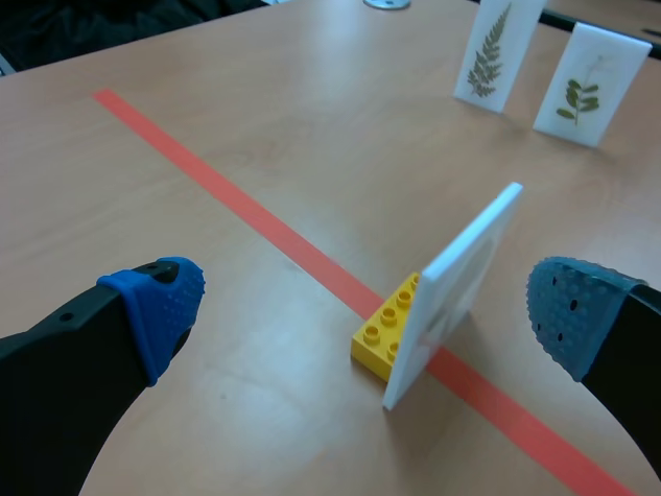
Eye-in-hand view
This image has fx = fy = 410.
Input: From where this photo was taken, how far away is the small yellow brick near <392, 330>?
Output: 22.5 cm
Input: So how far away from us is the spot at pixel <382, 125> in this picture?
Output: 40.3 cm
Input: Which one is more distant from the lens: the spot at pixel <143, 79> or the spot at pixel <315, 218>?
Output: the spot at pixel <143, 79>
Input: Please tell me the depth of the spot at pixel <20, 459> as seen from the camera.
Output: 6.0 cm
